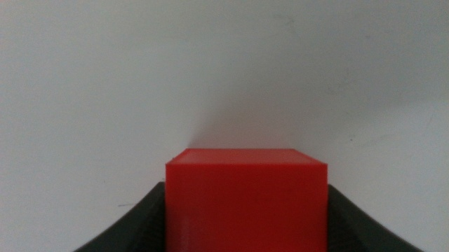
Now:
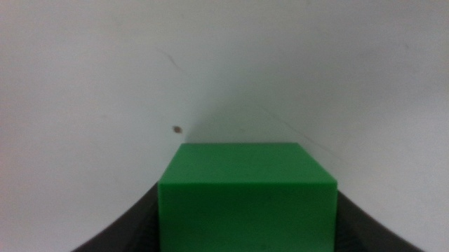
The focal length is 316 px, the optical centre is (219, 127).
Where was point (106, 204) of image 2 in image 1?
out of view
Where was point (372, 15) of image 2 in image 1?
out of view
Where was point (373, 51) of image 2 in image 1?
out of view
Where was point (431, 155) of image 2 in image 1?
out of view
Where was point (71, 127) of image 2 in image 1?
out of view
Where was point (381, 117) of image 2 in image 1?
out of view
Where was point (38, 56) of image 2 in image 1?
out of view
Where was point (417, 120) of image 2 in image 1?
out of view
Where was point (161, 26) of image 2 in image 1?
out of view
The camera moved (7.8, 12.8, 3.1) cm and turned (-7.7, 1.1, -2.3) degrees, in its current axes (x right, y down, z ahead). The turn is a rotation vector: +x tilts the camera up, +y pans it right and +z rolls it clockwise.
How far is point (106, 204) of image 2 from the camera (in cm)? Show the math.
In image 1: out of view, so can't triangulate
Depth ≈ 13.3 cm
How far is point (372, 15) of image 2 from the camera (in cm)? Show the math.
In image 1: out of view, so can't triangulate
Depth ≈ 12.7 cm
